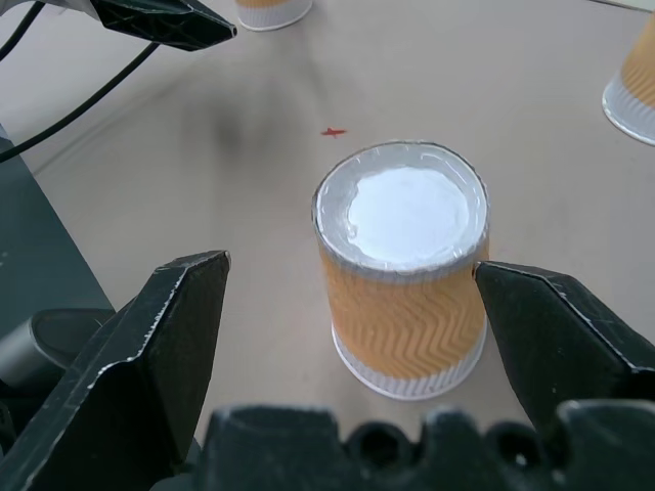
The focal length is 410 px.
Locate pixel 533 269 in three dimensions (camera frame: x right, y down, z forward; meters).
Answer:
(0.044, 0.006, 0.084)

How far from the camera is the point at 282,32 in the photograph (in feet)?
1.202

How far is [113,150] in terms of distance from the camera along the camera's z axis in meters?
0.300

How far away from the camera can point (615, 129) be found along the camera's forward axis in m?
0.230

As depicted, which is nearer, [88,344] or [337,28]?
[88,344]

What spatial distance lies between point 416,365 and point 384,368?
0.53 inches

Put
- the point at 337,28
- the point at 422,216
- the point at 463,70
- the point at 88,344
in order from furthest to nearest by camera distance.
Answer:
1. the point at 337,28
2. the point at 463,70
3. the point at 422,216
4. the point at 88,344

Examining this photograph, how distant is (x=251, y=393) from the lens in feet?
0.583

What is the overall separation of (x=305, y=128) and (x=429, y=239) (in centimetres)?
18.3

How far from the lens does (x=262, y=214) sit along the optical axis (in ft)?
0.780

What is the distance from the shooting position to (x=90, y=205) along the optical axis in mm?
268

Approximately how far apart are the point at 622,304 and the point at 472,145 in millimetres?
117

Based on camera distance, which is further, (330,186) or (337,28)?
(337,28)

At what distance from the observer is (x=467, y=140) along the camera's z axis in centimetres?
24.6

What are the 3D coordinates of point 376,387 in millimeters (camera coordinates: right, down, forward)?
(22, 61, 170)

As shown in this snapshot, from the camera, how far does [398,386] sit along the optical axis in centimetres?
16.2

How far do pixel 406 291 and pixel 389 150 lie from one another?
0.050 meters

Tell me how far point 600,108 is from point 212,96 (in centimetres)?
26.8

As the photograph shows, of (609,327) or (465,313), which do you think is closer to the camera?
(609,327)

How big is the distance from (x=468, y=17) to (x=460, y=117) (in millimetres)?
125

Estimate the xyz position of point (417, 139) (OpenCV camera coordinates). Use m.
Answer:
(0.059, -0.065, 0.254)

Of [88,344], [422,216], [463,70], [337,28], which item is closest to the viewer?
[88,344]

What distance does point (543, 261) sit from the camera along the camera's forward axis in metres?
0.189
